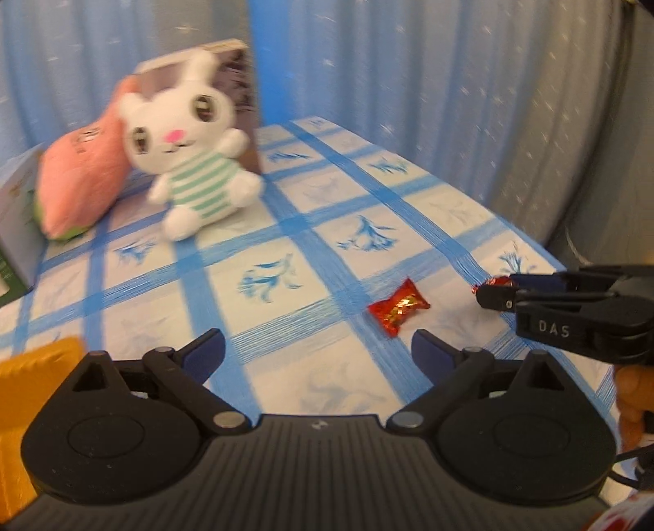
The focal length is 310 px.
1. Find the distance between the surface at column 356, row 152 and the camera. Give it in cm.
44.7 centimetres
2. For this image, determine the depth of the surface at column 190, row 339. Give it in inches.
8.9 inches
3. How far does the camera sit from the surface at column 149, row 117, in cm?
24.9 centimetres
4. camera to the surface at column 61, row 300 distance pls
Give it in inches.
9.8 inches
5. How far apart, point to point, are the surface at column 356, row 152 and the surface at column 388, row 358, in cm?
33.3 centimetres
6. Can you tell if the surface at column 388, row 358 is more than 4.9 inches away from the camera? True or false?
true
